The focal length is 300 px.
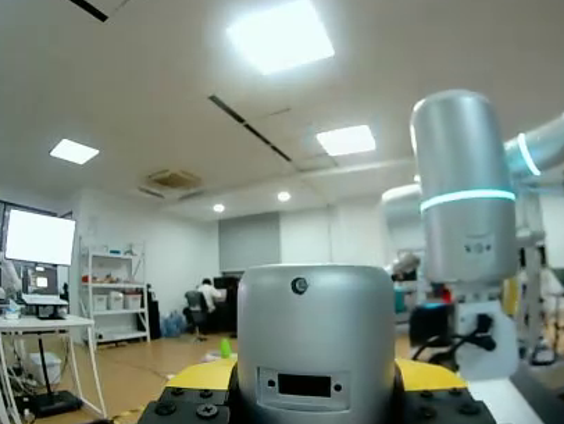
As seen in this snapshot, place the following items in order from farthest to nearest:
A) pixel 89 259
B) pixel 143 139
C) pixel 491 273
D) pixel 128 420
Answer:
pixel 89 259, pixel 143 139, pixel 128 420, pixel 491 273

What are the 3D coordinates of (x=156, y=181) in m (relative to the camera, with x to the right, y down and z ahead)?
(-2.019, -0.509, 4.407)

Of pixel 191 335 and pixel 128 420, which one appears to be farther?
pixel 191 335

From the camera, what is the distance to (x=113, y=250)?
432.8 cm

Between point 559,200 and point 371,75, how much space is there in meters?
4.495

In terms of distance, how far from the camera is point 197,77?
7.395 feet

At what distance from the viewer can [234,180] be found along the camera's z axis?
4.588 meters

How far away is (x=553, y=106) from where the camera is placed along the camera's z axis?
205.4 cm

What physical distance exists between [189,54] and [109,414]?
277.9 centimetres

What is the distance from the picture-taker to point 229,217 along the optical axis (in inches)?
234.79

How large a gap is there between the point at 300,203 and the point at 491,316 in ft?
17.037

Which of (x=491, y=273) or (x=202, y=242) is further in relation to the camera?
(x=202, y=242)

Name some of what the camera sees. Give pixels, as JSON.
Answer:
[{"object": "inspection probe", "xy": [317, 406]}]

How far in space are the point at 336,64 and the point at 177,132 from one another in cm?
188.0

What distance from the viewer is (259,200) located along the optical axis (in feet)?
17.229

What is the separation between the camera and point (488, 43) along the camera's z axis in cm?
161.4

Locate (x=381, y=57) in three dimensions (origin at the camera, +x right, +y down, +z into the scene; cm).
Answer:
(74.8, -125.8, 203.6)

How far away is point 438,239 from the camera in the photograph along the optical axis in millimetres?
236
